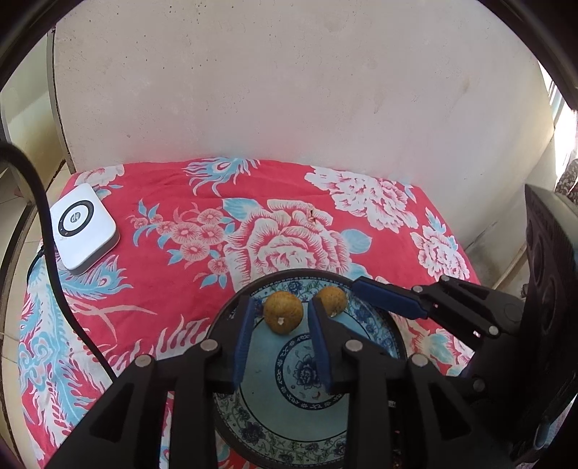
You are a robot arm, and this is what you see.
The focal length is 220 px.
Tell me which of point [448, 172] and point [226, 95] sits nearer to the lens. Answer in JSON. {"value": "point [226, 95]"}
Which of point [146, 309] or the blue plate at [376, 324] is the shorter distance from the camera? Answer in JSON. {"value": "point [146, 309]"}
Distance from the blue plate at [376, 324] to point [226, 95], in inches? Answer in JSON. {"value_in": 9.8}
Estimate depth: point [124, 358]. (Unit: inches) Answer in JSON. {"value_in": 4.1}
